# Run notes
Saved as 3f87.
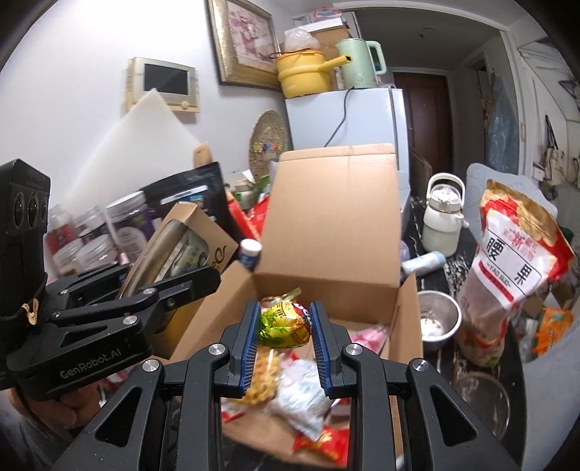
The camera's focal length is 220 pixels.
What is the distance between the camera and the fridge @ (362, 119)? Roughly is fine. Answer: roughly 75 centimetres
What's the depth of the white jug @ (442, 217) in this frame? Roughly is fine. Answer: roughly 39 centimetres
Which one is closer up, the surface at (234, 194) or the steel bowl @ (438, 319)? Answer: the steel bowl @ (438, 319)
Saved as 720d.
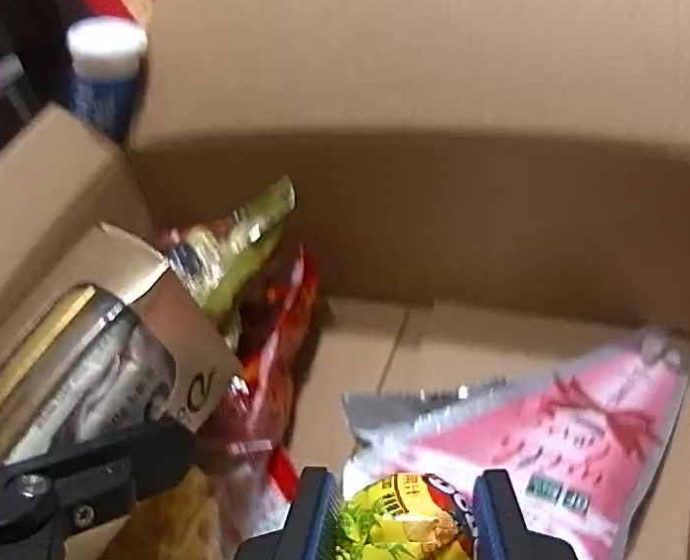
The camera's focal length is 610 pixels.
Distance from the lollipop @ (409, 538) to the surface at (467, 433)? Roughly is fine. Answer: roughly 6 centimetres
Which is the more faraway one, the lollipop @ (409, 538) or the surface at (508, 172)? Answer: the surface at (508, 172)
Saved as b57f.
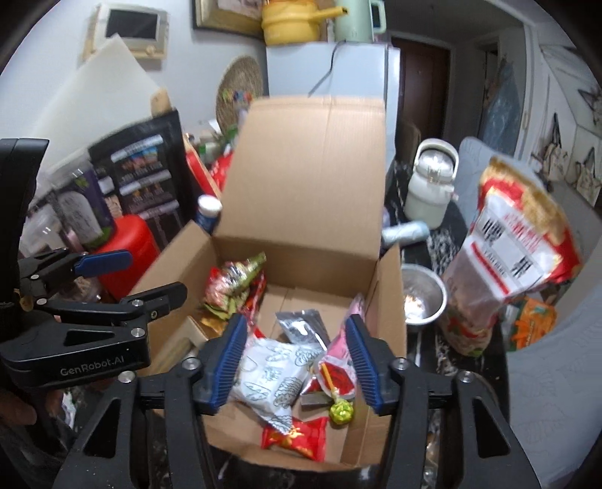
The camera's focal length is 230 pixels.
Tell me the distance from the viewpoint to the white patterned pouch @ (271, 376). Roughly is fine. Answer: roughly 21 centimetres
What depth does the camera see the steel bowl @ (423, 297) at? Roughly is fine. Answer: roughly 31 centimetres
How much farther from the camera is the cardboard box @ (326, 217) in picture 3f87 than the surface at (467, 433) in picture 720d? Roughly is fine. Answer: 20 centimetres
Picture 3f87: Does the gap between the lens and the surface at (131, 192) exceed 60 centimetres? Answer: no
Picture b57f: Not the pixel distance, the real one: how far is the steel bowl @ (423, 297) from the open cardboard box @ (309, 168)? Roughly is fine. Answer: roughly 25 centimetres
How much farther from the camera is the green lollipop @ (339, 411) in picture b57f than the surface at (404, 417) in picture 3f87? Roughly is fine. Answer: 14 centimetres
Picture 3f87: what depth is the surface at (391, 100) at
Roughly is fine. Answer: roughly 67 centimetres
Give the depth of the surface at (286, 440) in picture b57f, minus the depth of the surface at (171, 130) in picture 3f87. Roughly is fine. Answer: -27 centimetres
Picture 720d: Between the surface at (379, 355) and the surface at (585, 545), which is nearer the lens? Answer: the surface at (585, 545)
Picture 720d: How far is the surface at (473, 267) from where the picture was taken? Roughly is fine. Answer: roughly 23 centimetres
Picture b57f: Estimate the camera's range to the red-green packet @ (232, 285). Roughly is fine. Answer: roughly 27 centimetres
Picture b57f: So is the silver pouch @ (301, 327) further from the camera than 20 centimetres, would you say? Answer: yes
